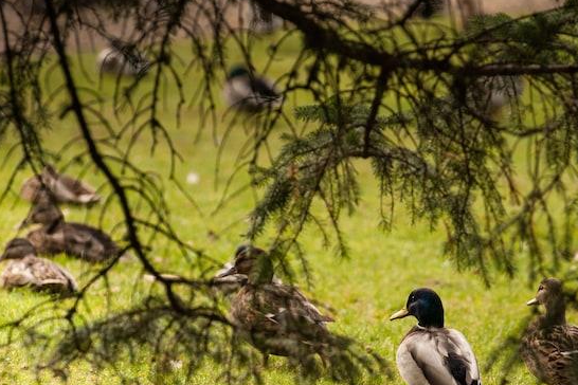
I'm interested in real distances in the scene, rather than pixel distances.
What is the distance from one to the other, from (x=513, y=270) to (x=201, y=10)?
5.67ft

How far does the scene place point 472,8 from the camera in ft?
29.5

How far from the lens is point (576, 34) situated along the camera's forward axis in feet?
31.2

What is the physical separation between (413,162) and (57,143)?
2250cm

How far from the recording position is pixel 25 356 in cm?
1469

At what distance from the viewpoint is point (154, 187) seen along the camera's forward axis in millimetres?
8502

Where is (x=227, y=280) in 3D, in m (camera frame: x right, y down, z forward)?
(-0.26, 0.37, 9.45)

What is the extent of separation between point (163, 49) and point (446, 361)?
491 centimetres

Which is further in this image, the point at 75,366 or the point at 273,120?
the point at 75,366

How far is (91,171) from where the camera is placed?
30770 millimetres

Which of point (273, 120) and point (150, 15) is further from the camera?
point (150, 15)

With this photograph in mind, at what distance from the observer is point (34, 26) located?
11170 millimetres

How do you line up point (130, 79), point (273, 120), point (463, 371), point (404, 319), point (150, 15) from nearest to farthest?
point (273, 120) → point (150, 15) → point (463, 371) → point (404, 319) → point (130, 79)

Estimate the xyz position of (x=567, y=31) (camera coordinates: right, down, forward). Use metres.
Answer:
(1.19, -0.69, 9.67)

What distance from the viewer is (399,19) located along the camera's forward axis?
874 centimetres

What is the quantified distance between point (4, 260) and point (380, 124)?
939cm

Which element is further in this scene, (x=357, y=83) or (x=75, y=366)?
(x=75, y=366)

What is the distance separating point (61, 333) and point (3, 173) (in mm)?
19203

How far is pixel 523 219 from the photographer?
8293 millimetres

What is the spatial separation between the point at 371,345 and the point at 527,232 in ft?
28.0

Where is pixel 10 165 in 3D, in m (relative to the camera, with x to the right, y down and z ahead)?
(-3.50, -0.34, 28.42)

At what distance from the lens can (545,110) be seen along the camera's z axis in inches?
372

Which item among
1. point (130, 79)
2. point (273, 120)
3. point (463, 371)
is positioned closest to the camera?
point (273, 120)
